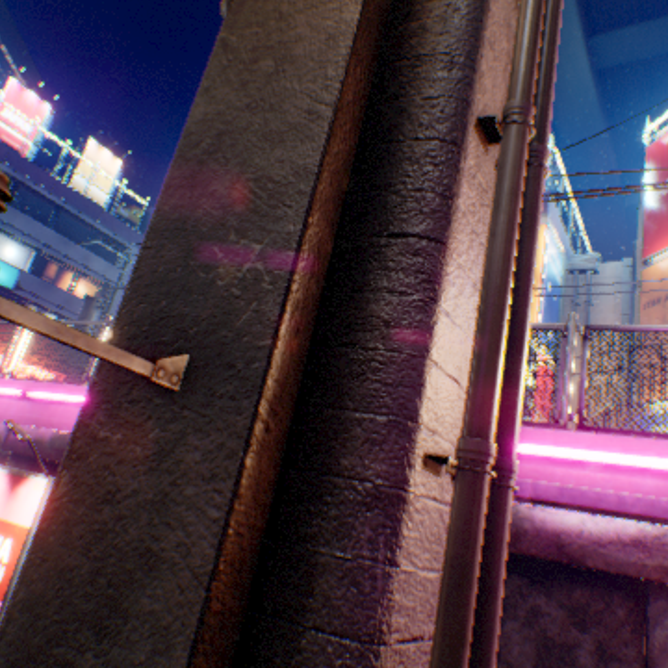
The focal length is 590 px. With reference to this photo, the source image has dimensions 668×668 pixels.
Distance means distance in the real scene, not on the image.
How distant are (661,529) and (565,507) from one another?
718 mm

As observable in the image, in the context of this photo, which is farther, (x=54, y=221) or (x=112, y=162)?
(x=112, y=162)

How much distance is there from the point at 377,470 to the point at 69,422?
714 cm

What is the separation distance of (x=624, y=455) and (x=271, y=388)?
3219 mm

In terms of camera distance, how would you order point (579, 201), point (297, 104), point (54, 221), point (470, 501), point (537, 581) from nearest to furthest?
1. point (470, 501)
2. point (297, 104)
3. point (537, 581)
4. point (54, 221)
5. point (579, 201)

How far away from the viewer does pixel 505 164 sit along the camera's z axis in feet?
13.7

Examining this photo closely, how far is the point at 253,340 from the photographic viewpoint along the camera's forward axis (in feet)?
12.2

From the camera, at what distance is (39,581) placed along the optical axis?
12.8 feet

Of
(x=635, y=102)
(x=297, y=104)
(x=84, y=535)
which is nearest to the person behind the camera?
(x=84, y=535)

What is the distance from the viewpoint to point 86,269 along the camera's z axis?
37859mm

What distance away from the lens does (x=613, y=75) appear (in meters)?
31.7

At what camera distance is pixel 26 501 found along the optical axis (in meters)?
7.45

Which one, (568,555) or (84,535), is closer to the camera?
(84,535)

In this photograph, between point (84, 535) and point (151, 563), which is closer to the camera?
point (151, 563)

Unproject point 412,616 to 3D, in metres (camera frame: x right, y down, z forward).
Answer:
(0.47, 1.65, 3.55)

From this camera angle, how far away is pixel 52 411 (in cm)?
951

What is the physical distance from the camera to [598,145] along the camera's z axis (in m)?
35.0

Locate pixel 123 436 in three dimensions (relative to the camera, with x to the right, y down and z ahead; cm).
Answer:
(-137, 66, 400)

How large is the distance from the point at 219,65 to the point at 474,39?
220cm

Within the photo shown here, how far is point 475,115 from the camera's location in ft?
14.4

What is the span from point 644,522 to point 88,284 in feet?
128

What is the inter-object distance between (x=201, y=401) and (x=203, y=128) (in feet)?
7.95

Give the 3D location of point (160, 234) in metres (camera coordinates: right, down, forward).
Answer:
(-1.34, -0.78, 4.64)
